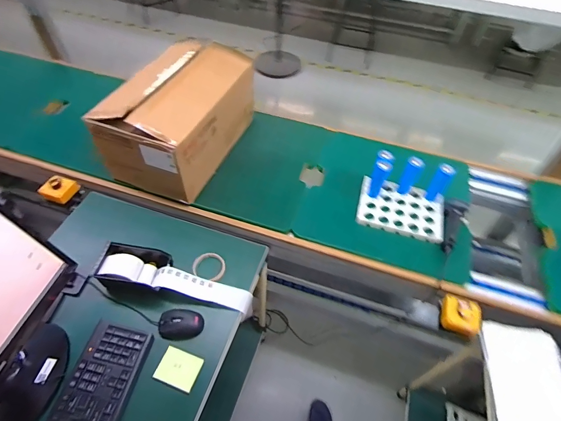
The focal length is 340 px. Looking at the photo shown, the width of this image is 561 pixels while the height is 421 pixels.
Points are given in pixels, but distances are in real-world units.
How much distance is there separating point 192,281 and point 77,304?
0.987 feet

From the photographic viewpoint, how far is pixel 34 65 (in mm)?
1626

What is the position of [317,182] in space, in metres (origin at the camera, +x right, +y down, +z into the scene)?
(0.122, -0.093, 1.123)

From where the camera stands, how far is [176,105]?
1.042 m

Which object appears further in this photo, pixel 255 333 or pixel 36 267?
pixel 255 333

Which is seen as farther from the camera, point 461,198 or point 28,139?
point 28,139

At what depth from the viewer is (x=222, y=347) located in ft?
2.718

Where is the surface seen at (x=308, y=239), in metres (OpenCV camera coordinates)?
(0.084, 0.086, 1.031)

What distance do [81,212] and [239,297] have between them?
58.6 centimetres

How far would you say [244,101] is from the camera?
1.145 meters

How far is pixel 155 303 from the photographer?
0.877m

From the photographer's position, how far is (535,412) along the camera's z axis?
0.774 meters

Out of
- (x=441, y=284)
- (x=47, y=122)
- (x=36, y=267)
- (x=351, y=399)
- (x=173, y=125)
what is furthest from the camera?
(x=47, y=122)

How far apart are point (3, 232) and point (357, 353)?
4.019 feet

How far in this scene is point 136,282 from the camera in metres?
0.877

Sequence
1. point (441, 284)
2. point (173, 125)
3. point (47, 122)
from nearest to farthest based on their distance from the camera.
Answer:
point (441, 284), point (173, 125), point (47, 122)

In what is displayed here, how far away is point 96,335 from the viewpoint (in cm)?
81.8

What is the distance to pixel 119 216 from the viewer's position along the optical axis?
1099mm

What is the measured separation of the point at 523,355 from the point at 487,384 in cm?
14.1

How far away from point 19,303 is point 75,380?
20.5 cm

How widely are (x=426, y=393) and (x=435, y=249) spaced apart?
69.6cm

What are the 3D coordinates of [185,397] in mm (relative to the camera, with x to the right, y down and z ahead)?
(-213, 419, 770)
